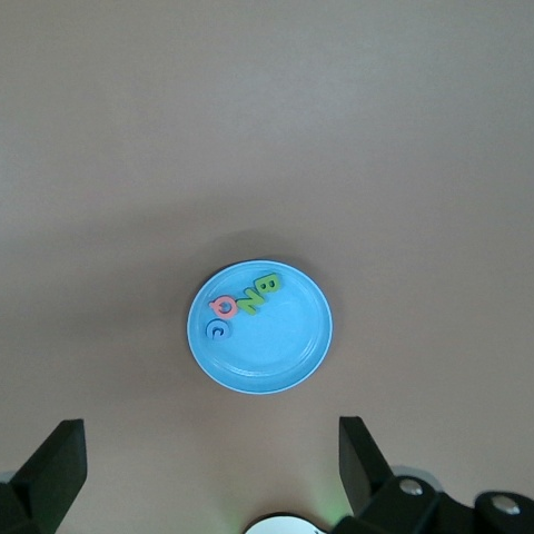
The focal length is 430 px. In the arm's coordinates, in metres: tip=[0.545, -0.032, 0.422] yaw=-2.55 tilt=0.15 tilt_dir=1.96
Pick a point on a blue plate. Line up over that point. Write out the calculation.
Blue plate: at (258, 328)
Going straight down, the gripper lands at: (238, 229)
Error right in the image ~ 0.026 m
Error up in the image ~ -0.142 m
Image right, in the arm's axes = (cos(yaw), sin(yaw)) = (cos(-2.55), sin(-2.55)) = (-0.830, -0.558)
Image up, in the arm's axes = (-sin(yaw), cos(yaw)) = (0.558, -0.830)
Move = error right * image right + error up * image up = 0.026 * (-0.830, -0.558) + (-0.142) * (0.558, -0.830) = (-0.101, 0.103) m
Goal = tip + move = (0.545, -0.032) + (-0.101, 0.103) = (0.444, 0.071) m
Distance to move = sqrt((-0.101)**2 + 0.103**2) = 0.144 m
Lined up to begin with (within 0.02 m)? 0.144 >= 0.02, so no
